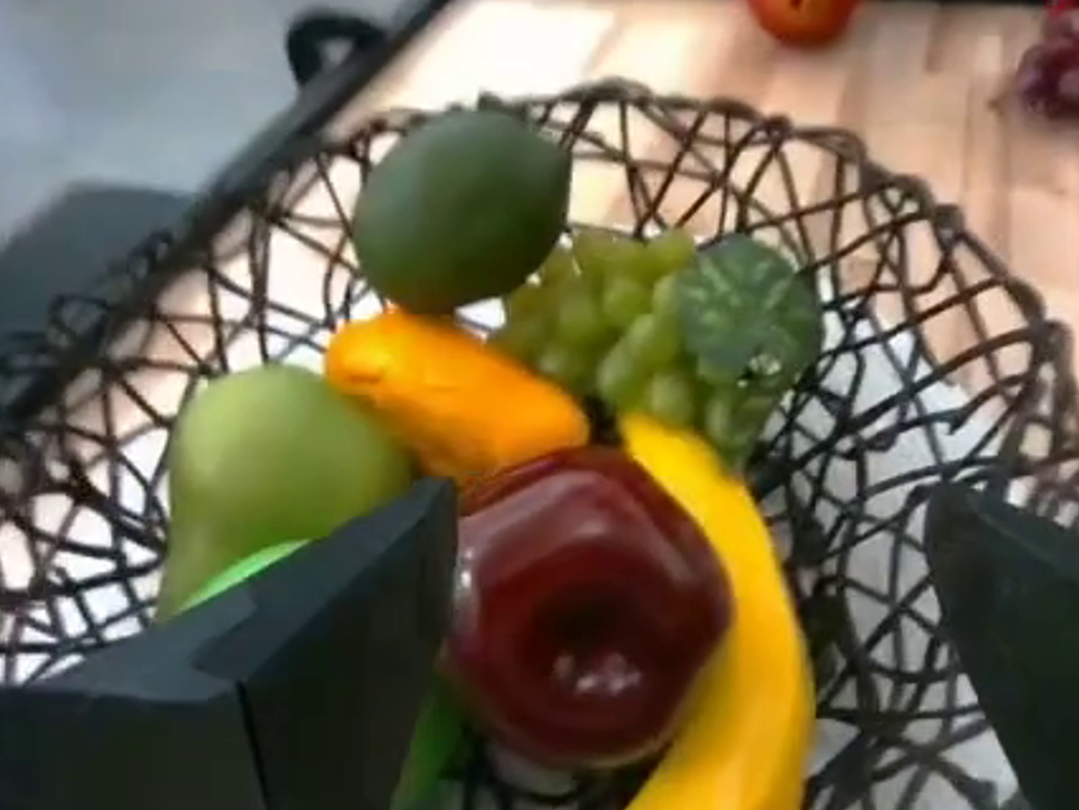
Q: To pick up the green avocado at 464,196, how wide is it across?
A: The real-world width of the green avocado at 464,196 is close to 65 millimeters.
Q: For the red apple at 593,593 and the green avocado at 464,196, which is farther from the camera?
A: Of the red apple at 593,593 and the green avocado at 464,196, the more remote from the camera is the green avocado.
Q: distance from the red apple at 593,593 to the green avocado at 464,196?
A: The red apple at 593,593 and the green avocado at 464,196 sit about 157 millimeters from each other.
